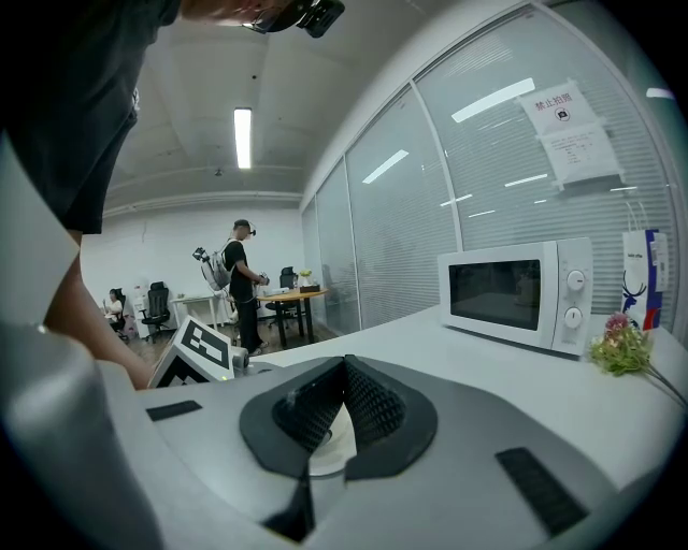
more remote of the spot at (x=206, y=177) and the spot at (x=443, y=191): The spot at (x=206, y=177)
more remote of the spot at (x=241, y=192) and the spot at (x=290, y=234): The spot at (x=290, y=234)
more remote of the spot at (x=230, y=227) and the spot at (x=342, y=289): The spot at (x=230, y=227)
